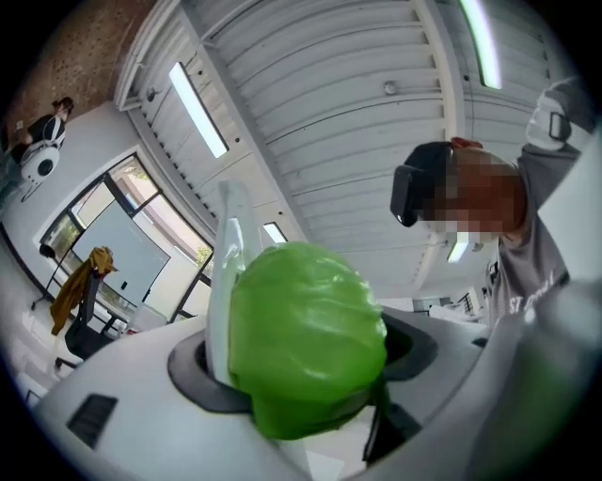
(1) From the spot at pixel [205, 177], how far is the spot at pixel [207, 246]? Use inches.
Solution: about 60.6 in
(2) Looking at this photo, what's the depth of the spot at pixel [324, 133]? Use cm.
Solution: about 117.2 cm
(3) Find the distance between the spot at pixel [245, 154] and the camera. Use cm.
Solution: about 148.2 cm
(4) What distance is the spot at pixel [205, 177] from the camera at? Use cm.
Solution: about 184.4 cm
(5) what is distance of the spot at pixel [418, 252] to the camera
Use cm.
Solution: about 196.9 cm
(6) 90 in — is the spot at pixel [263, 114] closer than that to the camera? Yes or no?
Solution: yes
